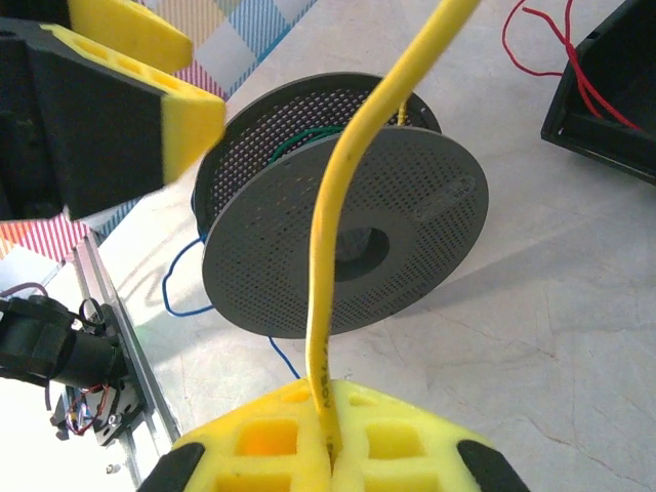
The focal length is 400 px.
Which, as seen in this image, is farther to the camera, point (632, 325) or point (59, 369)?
point (59, 369)

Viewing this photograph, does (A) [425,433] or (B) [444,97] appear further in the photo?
(B) [444,97]

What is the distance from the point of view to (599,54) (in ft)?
0.97

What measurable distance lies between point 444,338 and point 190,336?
29.3cm

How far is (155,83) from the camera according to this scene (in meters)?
0.13

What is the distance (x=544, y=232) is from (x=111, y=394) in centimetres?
48.7

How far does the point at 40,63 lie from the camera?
11.1cm

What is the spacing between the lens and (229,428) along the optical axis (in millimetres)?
68

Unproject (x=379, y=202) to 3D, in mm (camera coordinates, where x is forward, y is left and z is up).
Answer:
(243, -34, 27)

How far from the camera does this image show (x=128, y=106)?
0.13 m

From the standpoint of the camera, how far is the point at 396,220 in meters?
0.26

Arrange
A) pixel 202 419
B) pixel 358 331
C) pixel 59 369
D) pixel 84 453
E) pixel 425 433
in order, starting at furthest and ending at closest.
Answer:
1. pixel 84 453
2. pixel 59 369
3. pixel 202 419
4. pixel 358 331
5. pixel 425 433

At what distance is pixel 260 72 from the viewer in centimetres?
68.7

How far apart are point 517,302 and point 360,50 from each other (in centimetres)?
42.5

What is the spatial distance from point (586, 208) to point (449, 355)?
0.16m

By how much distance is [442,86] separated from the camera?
0.45 metres

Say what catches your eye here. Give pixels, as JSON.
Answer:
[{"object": "thin blue wire", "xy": [164, 290]}, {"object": "yellow cable", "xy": [338, 205]}, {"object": "spool", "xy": [349, 236]}]

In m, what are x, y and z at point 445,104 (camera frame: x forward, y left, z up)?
(0.440, -0.134, 0.157)
